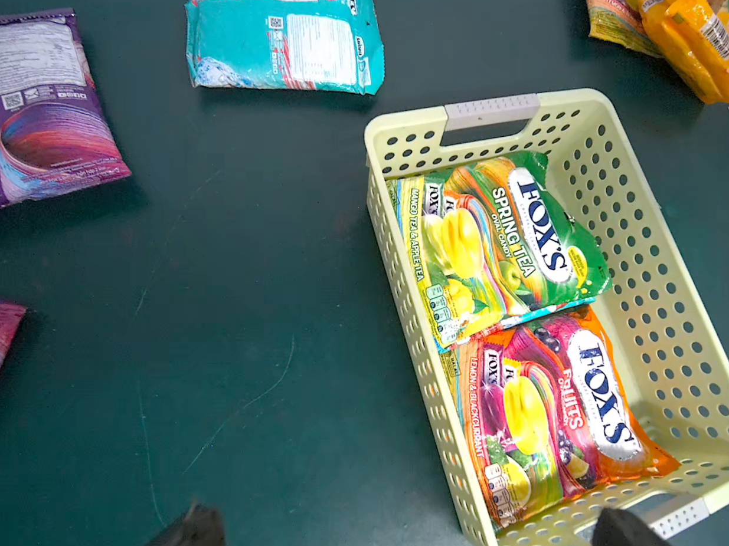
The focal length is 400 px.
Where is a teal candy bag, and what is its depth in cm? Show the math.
Pixel: (283, 27)
Opposite edges: (188, 29), (377, 29)
Size in the image = 377 - 188 = 189 px
Actual size ≈ 16.5 cm
Distance = focal length · actual size / size in the image = 400 · 16.5 / 189 = 34.9 cm
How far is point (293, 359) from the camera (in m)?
0.30
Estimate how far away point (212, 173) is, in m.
0.33
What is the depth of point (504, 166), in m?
0.33
